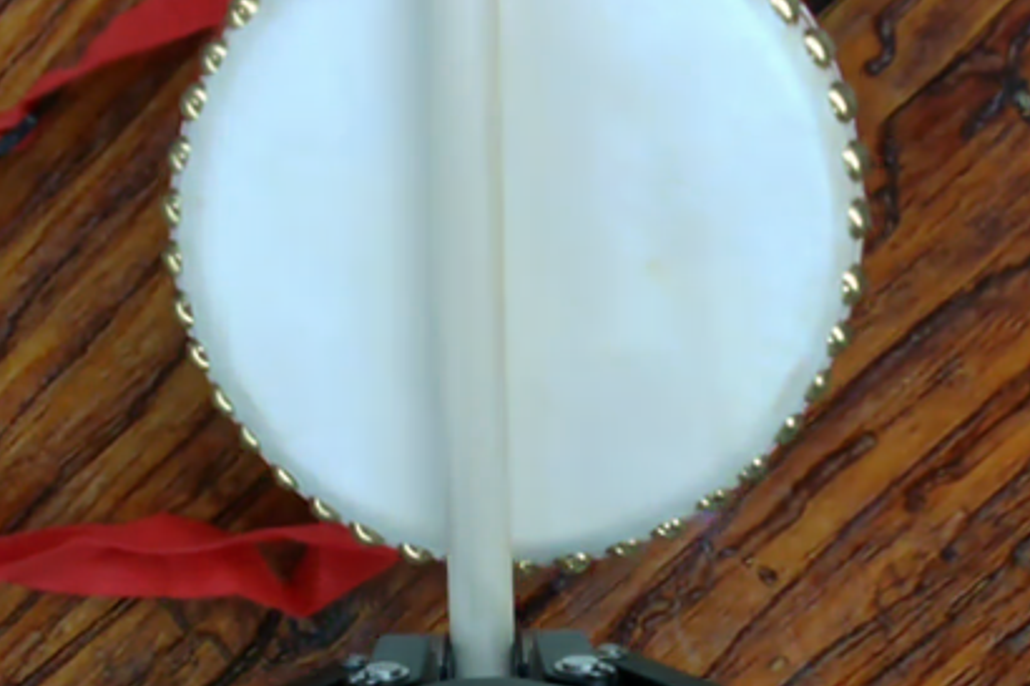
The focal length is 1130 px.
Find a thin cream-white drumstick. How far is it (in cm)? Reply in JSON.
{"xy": [466, 94], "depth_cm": 21.3}
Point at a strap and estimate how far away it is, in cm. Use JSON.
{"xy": [164, 556], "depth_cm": 38.5}
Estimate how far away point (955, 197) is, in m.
0.36
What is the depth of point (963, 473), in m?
0.38
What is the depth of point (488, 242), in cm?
21.9
